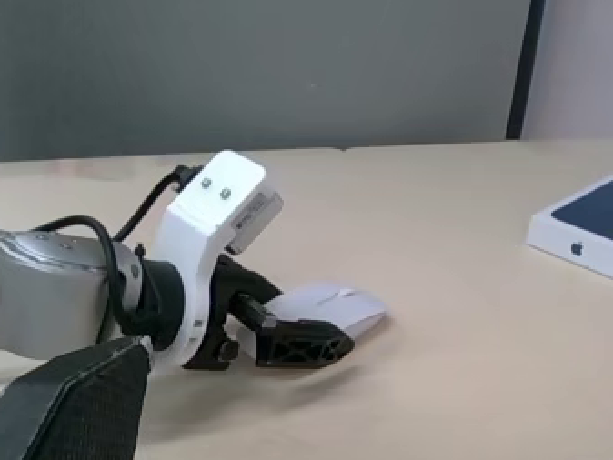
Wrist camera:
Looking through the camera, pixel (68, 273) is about 0.325 metres away.
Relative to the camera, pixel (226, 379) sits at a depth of 0.396 metres.
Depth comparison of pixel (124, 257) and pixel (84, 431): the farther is pixel (124, 257).
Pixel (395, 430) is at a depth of 0.368 metres.
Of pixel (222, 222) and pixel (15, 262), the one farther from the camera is pixel (222, 222).
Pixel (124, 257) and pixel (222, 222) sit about 0.050 metres from each other.
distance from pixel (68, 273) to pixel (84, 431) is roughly 0.263 metres
